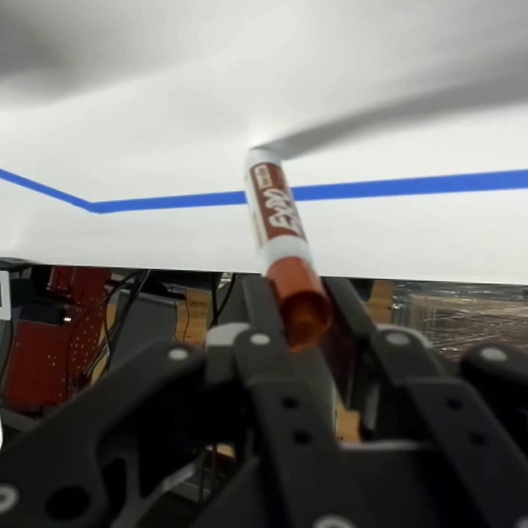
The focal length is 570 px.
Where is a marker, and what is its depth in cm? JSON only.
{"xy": [301, 299], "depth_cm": 15.5}
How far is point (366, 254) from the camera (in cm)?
43.3
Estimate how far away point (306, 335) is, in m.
0.155
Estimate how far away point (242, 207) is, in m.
0.356
